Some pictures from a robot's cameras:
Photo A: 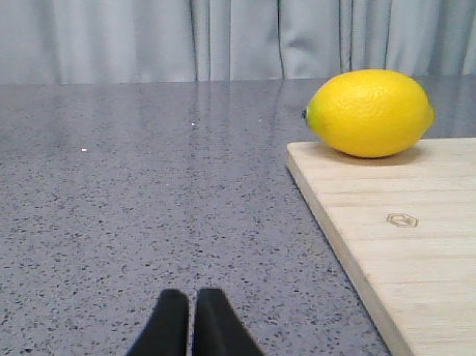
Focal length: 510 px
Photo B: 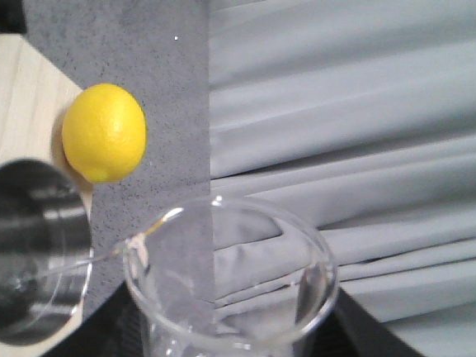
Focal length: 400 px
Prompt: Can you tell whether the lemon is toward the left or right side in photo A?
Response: right

